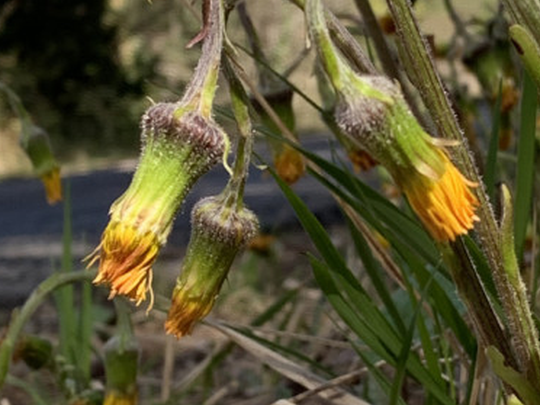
the wilted flower head seen at <156, 196> end-to-end length: 2.5 centimeters
the tussilago farfara plant seen at <421, 186> camera range: 21.3 centimeters
